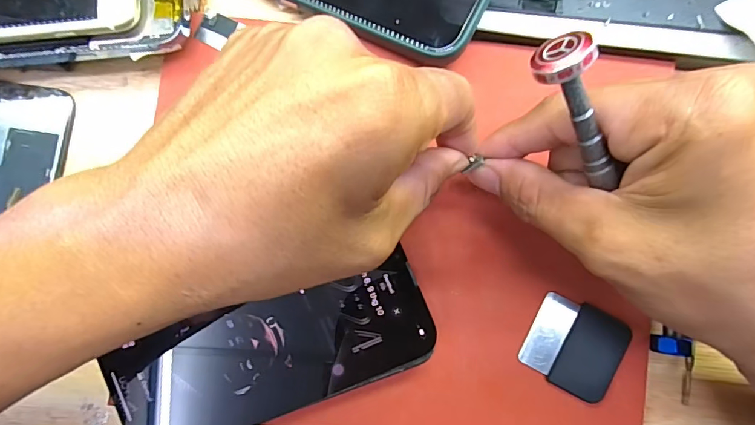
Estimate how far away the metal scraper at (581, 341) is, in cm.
20.1
